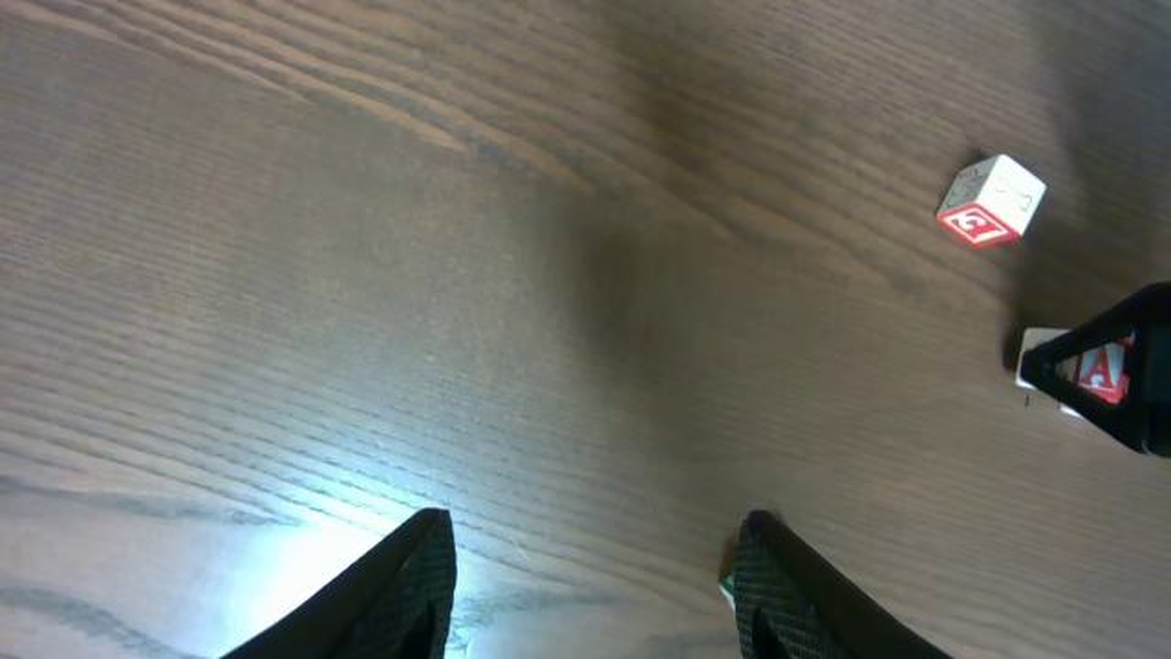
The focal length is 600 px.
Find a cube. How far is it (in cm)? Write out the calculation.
Location: (994, 194)
Edges: (956, 182), (1029, 222)
Size in the image = √((1029 − 956)² + (222 − 182)²) = 83 px
Actual size ≈ 3.9 cm
Distance from the camera = focal length × actual size / size in the image = 600 × 3.9 / 83 = 28.2 cm
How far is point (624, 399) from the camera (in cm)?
28.1
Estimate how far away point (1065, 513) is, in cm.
31.2
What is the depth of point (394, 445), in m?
0.263
